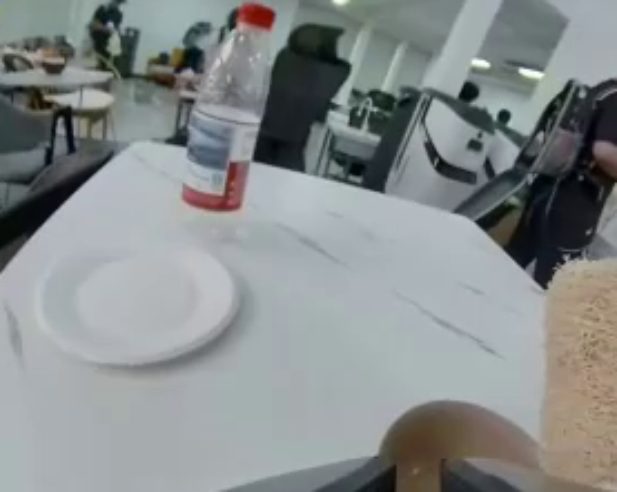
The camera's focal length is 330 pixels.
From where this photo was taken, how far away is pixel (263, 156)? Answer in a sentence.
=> Looking through the camera, pixel (263, 156) is about 1.496 metres away.
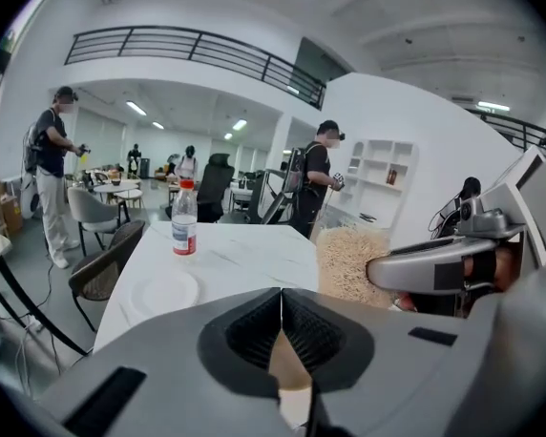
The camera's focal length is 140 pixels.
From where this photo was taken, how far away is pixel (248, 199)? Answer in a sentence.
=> Looking through the camera, pixel (248, 199) is about 3.000 metres away.
